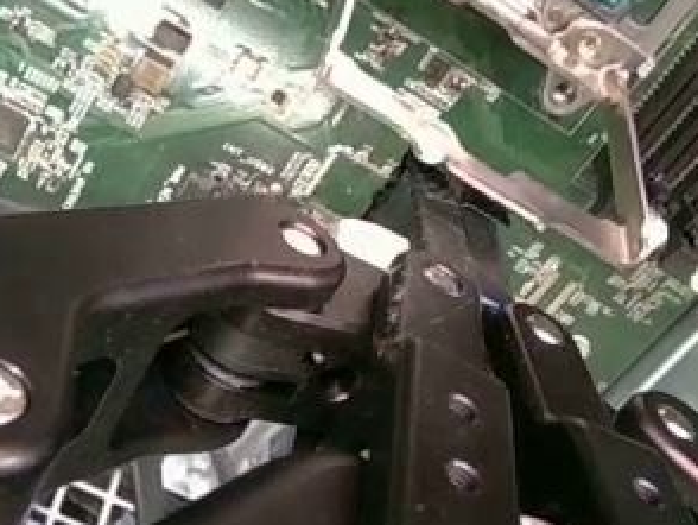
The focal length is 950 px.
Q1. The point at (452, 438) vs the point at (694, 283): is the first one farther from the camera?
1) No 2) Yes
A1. 1) No

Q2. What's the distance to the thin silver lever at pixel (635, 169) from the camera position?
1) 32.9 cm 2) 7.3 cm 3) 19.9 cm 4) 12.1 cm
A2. 3) 19.9 cm

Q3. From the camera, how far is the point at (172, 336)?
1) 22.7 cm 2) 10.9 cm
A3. 2) 10.9 cm

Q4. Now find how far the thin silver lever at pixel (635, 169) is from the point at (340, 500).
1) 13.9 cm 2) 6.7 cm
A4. 1) 13.9 cm

